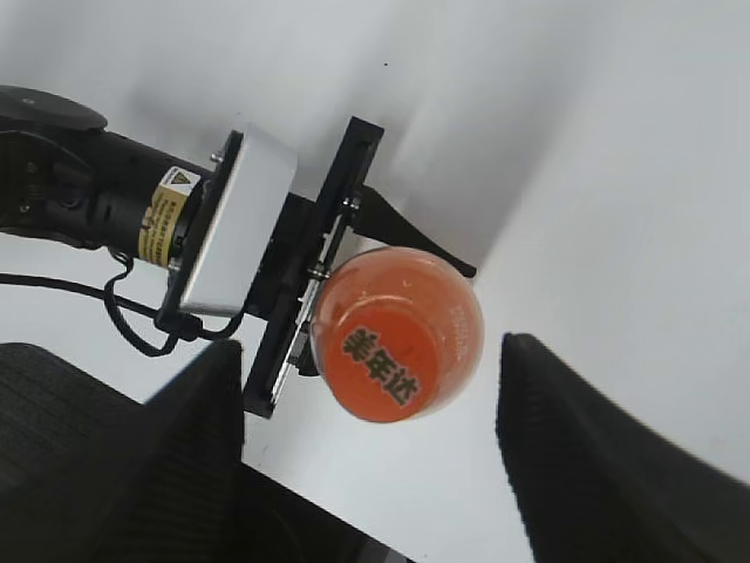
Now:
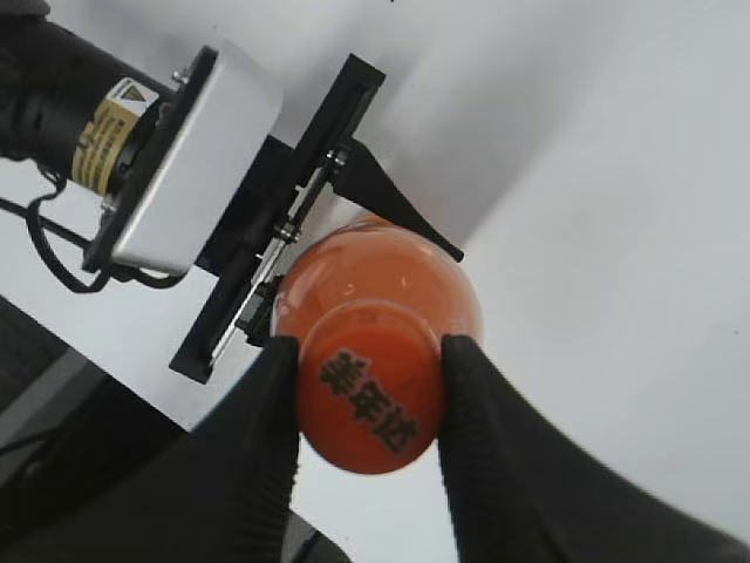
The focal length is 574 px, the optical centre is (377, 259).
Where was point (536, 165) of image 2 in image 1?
[535, 185]
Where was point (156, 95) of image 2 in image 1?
[198, 177]
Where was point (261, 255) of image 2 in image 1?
[302, 297]
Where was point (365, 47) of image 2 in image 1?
[365, 108]
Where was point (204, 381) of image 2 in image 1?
[268, 416]
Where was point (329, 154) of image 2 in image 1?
[345, 201]
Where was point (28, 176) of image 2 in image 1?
[98, 265]
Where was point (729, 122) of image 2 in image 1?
[705, 117]
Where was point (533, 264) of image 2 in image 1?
[549, 273]
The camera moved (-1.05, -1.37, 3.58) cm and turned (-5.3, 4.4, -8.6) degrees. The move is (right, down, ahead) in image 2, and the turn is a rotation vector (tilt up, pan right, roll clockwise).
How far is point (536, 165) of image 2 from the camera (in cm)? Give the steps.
In image 1: (535, 185)
Lens distortion: small
With the camera's turn undone = (535, 185) rotated by (5.3, -4.4, 8.6) degrees = (504, 154)
Shift in x = 504 - 536 = -32 px
Pixels from centre = 504 - 377 = 127 px
Depth = (focal length * move right - pixels from centre * move ahead) / shift = (574 * (-1.05) - 127 * 3.58) / (-32) = (-602.7 - 454.66) / (-32) = -1057.36 / (-32) = 33.0 cm
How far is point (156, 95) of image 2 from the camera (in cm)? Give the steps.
In image 1: (198, 177)
Lens distortion: small
With the camera's turn undone = (198, 177) rotated by (5.3, -4.4, 8.6) degrees = (164, 88)
Shift in x = 164 - 156 = 8 px, too small to triangulate
Depth: about 23.2 cm
